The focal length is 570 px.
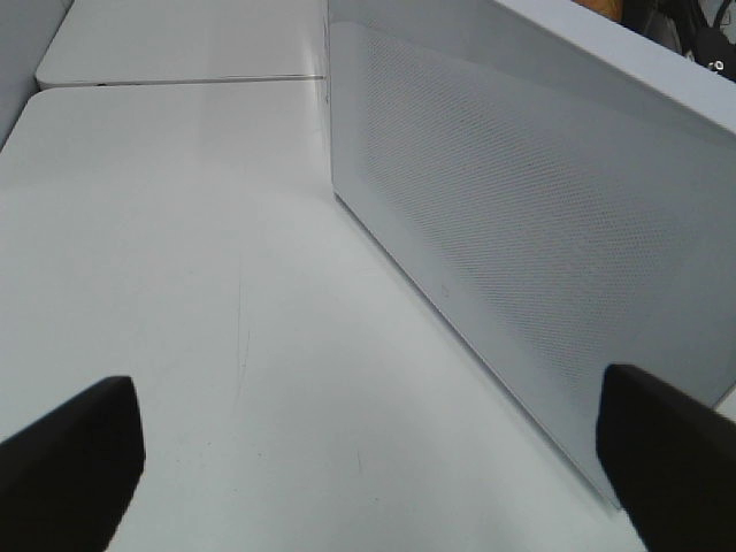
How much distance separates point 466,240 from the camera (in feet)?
1.22

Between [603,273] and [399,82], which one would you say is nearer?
[603,273]

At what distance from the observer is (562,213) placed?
28.6 centimetres

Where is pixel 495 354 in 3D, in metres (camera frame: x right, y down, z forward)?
(0.092, 0.074, 0.403)

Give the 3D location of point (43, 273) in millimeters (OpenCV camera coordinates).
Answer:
(-268, 18, 475)

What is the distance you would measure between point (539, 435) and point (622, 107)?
237 mm

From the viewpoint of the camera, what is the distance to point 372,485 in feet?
1.19

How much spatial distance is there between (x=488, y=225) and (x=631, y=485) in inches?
9.64

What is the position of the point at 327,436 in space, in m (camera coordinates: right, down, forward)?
(-0.026, 0.125, 0.383)

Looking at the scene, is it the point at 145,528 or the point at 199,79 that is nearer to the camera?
the point at 145,528

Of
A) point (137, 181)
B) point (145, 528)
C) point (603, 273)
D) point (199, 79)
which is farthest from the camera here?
point (199, 79)

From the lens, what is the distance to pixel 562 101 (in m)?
0.26

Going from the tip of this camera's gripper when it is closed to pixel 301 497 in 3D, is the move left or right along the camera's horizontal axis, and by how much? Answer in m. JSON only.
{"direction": "left", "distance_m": 0.040}

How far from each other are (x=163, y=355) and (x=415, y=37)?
0.28 m

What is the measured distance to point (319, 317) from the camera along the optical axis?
448 millimetres

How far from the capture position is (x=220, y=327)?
44.1 centimetres

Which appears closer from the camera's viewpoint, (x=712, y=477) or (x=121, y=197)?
(x=712, y=477)

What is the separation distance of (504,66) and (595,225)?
9.0cm

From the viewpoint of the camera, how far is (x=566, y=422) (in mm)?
358

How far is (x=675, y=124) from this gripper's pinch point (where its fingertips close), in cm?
17.1

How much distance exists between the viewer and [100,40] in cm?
73.4

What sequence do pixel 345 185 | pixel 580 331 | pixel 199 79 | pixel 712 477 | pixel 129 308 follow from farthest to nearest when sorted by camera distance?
pixel 199 79
pixel 345 185
pixel 129 308
pixel 580 331
pixel 712 477

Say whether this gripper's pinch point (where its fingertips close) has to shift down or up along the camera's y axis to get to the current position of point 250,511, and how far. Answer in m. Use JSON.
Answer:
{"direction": "down", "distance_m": 0.128}

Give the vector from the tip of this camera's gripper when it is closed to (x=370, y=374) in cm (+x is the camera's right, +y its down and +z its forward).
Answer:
(0.4, 5.8, 29.4)

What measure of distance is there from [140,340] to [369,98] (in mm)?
250

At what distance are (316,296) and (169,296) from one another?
0.12m

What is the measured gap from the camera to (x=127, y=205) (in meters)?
0.53
